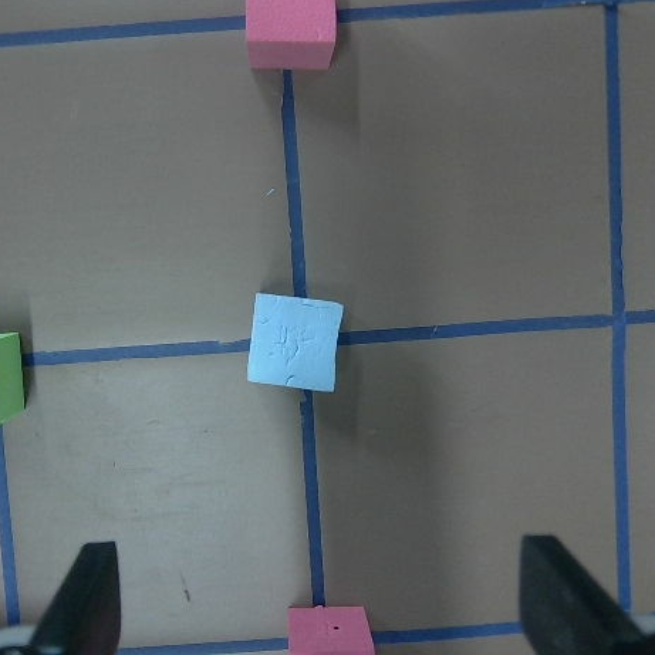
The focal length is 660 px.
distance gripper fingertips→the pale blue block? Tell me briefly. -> 302mm.
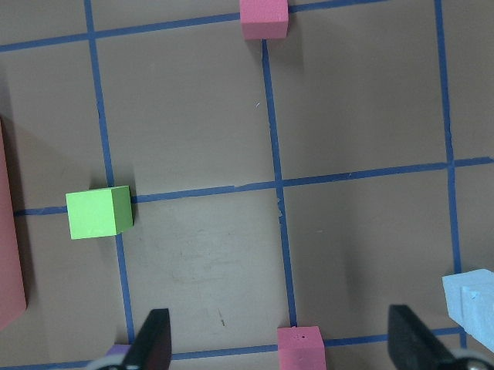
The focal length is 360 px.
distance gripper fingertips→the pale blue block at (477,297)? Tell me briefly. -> 396mm.
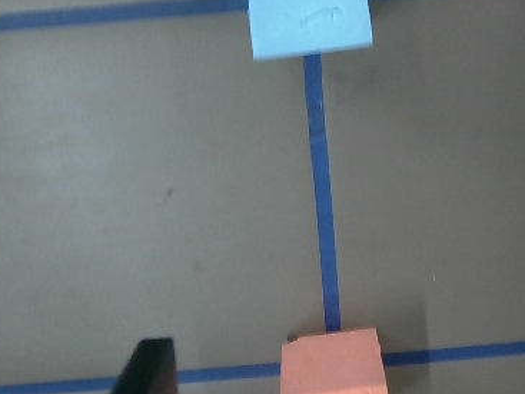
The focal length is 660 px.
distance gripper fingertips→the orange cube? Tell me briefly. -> 234mm.
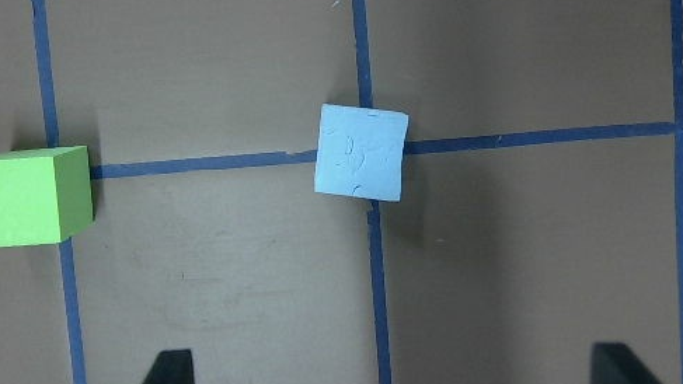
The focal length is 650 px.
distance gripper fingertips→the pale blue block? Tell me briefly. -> 300mm.
